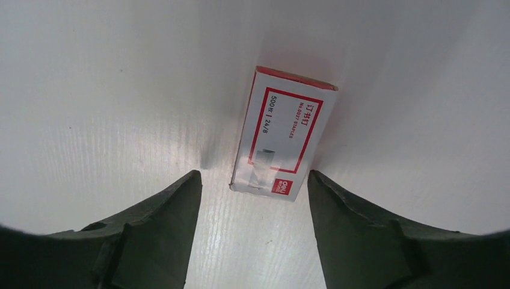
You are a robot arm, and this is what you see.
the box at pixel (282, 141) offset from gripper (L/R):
right 1.5 centimetres
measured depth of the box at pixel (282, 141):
13.4 centimetres
